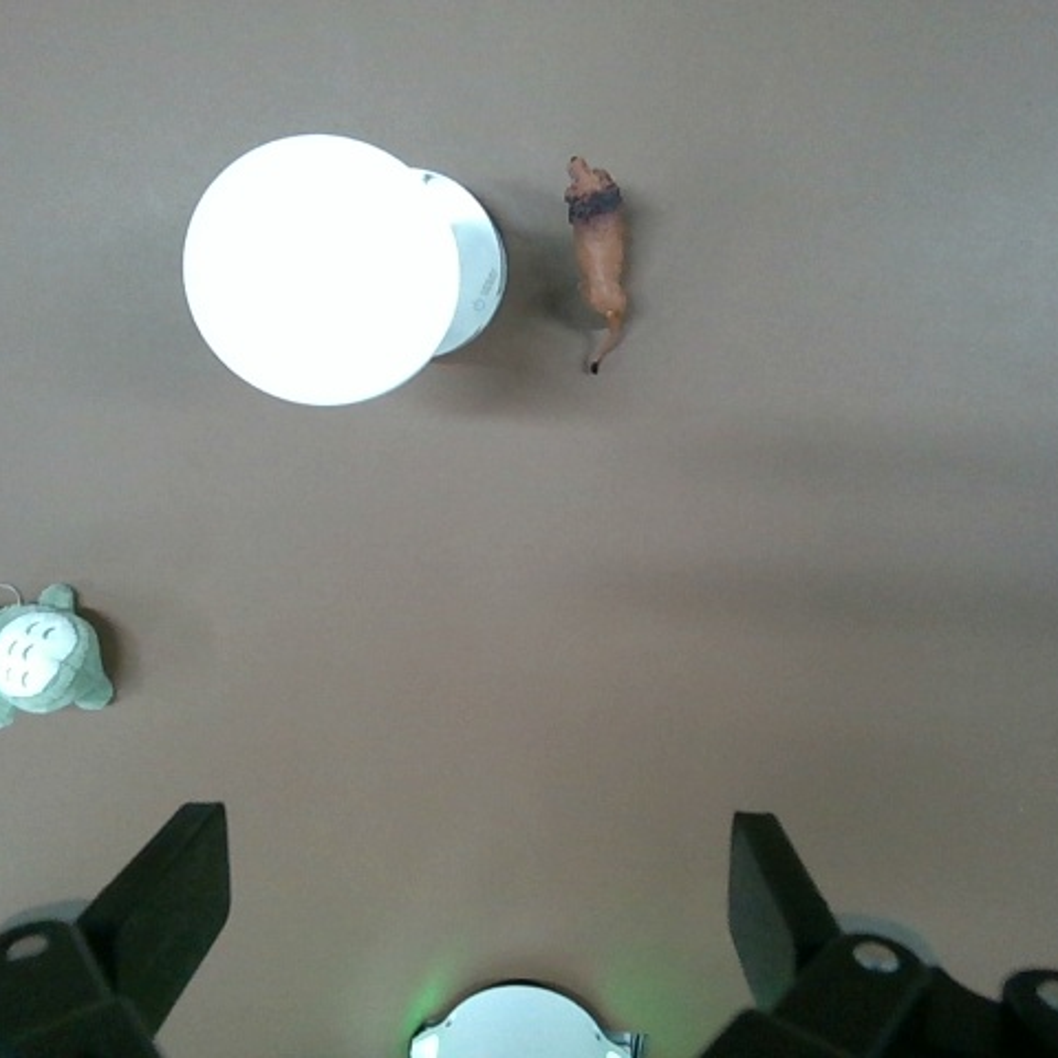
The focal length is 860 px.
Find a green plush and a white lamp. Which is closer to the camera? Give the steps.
Green plush: at (34, 655), depth ≈ 59.6 cm
White lamp: at (342, 265), depth ≈ 36.2 cm
Comparison: 36.2 < 59.6
Answer: white lamp
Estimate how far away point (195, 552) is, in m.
0.635
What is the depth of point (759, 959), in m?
0.131
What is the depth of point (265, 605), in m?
0.642
